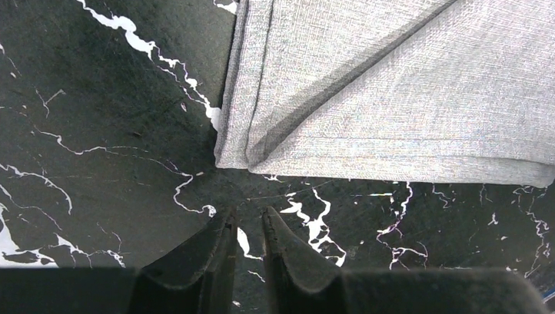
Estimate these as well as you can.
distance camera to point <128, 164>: 0.154 m
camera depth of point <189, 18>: 0.134 m
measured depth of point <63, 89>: 0.129 m
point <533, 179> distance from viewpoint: 0.234 m
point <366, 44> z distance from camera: 0.164 m
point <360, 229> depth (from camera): 0.232 m
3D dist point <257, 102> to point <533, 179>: 0.201 m
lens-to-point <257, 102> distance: 0.157 m
